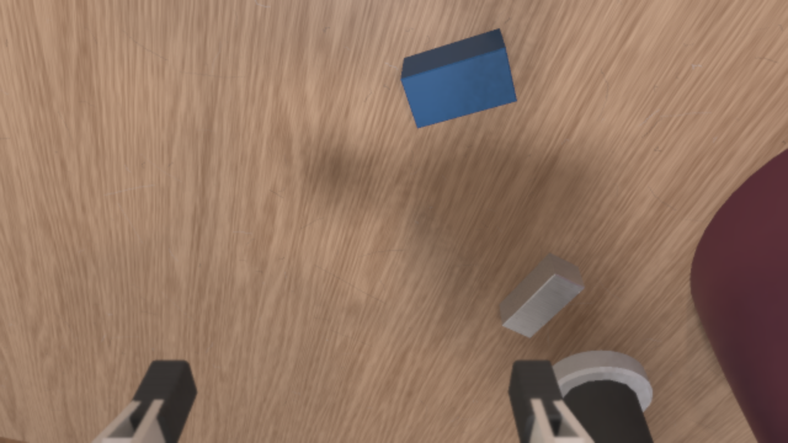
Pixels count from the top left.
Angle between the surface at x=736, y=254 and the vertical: 4°
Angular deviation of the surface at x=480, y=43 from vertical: 0°
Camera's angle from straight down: 37°
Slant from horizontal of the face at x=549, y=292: 1°
